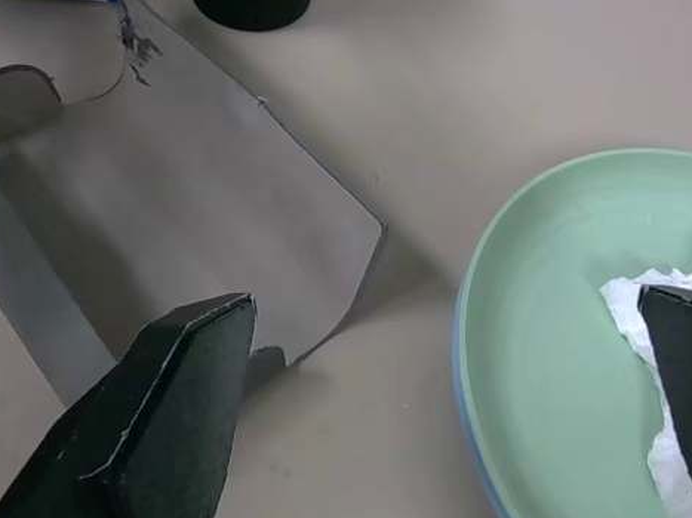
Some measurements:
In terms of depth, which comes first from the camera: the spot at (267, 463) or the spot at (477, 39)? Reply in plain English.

Going with the spot at (267, 463).

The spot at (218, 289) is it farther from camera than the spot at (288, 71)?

no

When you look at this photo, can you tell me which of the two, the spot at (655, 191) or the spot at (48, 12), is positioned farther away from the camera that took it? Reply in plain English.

The more distant is the spot at (48, 12).

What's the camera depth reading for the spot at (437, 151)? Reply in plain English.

Somewhere near 251 millimetres.

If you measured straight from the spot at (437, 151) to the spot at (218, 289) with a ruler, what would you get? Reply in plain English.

roughly 111 millimetres

